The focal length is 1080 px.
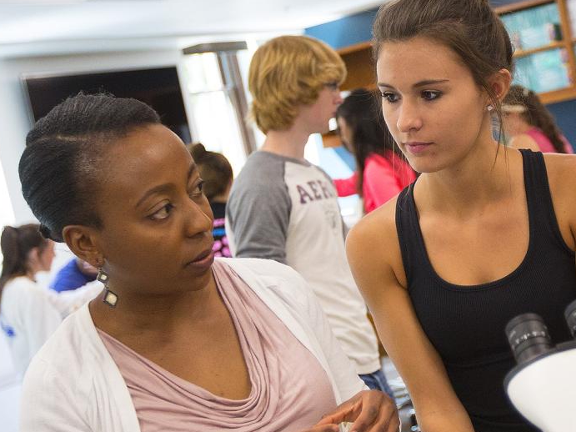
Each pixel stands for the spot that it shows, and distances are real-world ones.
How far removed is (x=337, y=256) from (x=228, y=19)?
5767mm

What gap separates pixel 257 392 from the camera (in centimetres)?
146

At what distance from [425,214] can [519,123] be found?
77.3 inches

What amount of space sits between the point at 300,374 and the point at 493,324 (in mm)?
331

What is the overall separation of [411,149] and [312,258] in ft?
4.73

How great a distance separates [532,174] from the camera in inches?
66.8

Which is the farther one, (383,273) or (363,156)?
(363,156)

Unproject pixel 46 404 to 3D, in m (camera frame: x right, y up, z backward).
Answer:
(-0.29, -0.23, -1.38)

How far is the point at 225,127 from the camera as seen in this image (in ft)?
31.9

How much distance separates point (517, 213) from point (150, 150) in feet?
1.96

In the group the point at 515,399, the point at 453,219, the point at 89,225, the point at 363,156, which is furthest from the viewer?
the point at 363,156

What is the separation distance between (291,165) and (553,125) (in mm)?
1329

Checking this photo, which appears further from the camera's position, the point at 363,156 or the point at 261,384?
the point at 363,156

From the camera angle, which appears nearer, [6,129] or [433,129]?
[433,129]

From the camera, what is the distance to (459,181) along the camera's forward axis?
1704 mm

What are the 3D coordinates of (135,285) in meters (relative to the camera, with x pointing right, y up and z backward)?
(-0.20, -0.09, -1.46)

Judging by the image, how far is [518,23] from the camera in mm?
8914

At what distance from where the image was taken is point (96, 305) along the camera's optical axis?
60.3 inches

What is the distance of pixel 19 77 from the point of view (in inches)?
311

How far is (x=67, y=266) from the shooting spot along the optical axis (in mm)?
5420

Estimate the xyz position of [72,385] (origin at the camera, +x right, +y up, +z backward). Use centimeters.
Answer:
(-27, -21, -140)

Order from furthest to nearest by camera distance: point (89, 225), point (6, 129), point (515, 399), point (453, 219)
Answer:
point (6, 129) → point (453, 219) → point (89, 225) → point (515, 399)

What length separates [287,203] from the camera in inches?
118
